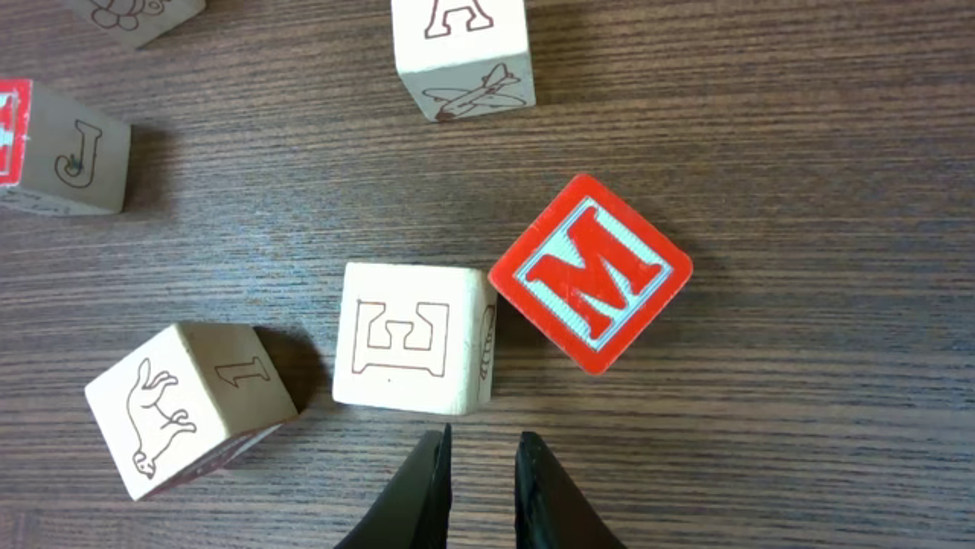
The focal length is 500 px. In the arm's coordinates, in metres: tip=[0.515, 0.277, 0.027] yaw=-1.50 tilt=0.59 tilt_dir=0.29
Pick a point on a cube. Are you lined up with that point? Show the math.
Cube: pixel (188, 403)
Where the gripper would land: (501, 426)
Offset right in the picture ≈ -0.068 m
Offset up in the picture ≈ 0.008 m
Picture right, in the arm's axes = (cos(yaw), sin(yaw)) = (cos(-1.50), sin(-1.50)) = (0.071, -0.997)
Picture up, in the arm's axes = (-sin(yaw), cos(yaw)) = (0.997, 0.071)
Move = offset right × picture right + offset up × picture up = -0.068 × (0.071, -0.997) + 0.008 × (0.997, 0.071) = (0.003, 0.068) m
Goal = tip + move = (0.515, 0.277) + (0.003, 0.068) = (0.518, 0.345) m
Distance to move = √(0.003² + 0.068²) = 0.068 m
Lined up (within 0.02 m)? 0.068 ≥ 0.02, so no
